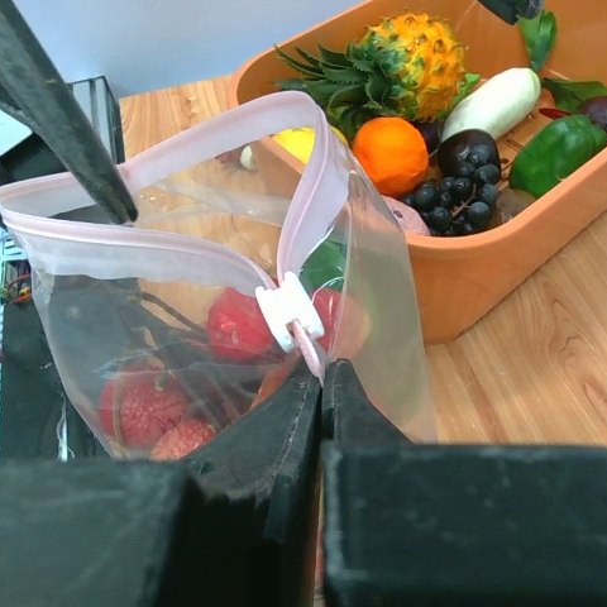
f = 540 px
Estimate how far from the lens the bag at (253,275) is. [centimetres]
13.2 cm.
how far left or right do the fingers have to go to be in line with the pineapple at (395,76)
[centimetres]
4.5 cm right.
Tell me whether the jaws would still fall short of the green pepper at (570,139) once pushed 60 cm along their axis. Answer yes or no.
No.
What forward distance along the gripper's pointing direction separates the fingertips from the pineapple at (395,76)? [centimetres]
35.7 cm.
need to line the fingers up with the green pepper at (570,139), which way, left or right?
Right.
